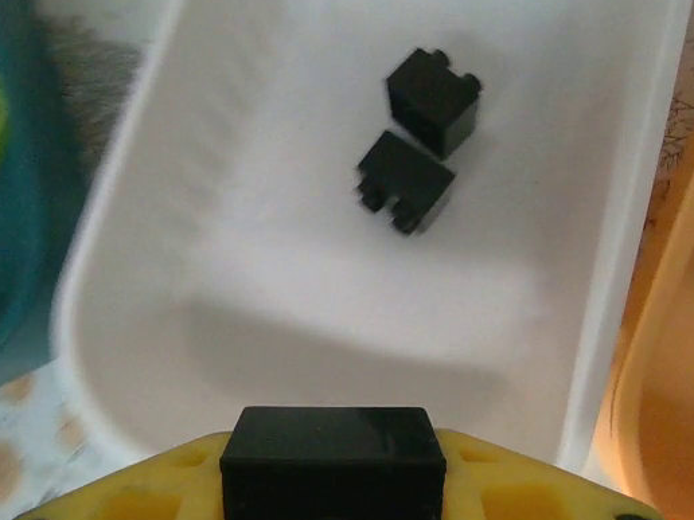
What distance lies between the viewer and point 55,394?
0.751 feet

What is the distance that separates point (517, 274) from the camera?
20.8 centimetres

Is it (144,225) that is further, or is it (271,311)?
(271,311)

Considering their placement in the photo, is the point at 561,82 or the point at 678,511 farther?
the point at 561,82

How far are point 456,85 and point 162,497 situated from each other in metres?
0.17

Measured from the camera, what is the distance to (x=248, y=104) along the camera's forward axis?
0.23 m

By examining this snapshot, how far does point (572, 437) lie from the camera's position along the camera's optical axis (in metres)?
0.14

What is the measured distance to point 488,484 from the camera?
72 mm

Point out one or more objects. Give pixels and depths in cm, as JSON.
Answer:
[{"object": "small black plastic cube", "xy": [334, 469], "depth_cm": 7.0}]

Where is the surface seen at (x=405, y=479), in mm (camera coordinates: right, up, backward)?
(8, -29, -69)

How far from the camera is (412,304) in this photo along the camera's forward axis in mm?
212

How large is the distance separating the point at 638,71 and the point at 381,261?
4.31 inches

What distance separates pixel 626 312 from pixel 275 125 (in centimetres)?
15.9

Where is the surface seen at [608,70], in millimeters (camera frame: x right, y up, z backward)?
(96, 69, -195)

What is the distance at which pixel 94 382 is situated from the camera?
163 mm

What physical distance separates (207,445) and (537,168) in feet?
0.58

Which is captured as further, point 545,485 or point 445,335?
point 445,335

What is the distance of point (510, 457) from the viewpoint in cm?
8.0
